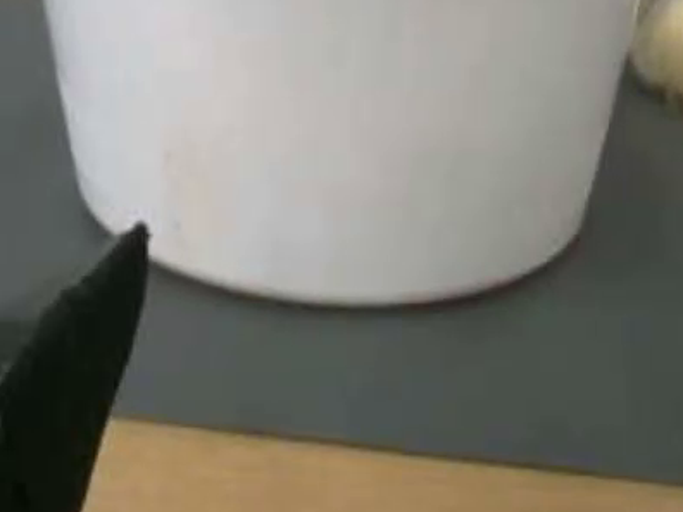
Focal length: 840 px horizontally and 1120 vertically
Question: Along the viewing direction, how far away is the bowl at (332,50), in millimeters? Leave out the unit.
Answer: 204

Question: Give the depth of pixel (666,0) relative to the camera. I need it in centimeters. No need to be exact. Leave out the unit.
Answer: 43

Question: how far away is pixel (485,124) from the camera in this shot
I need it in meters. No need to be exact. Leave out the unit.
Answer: 0.22

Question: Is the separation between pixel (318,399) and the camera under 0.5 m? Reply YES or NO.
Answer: YES

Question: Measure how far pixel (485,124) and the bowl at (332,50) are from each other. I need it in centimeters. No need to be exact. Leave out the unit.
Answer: 5

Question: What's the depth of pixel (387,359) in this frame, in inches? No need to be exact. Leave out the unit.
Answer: 9

